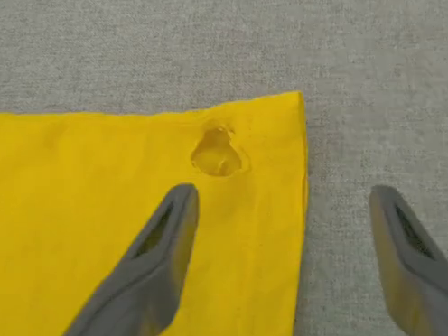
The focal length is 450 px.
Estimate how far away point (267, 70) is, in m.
0.187
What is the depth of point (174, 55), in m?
0.200
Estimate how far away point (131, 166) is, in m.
0.169
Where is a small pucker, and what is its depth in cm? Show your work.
Location: (216, 153)
Edges: (209, 175), (231, 132)
Size in pixels = √((231 - 209)² + (175 - 132)²) = 48 px
Physical size ≈ 1.7 cm
Depth = focal length × physical size / size in pixels = 450 × 1.7 / 48 = 15.9 cm
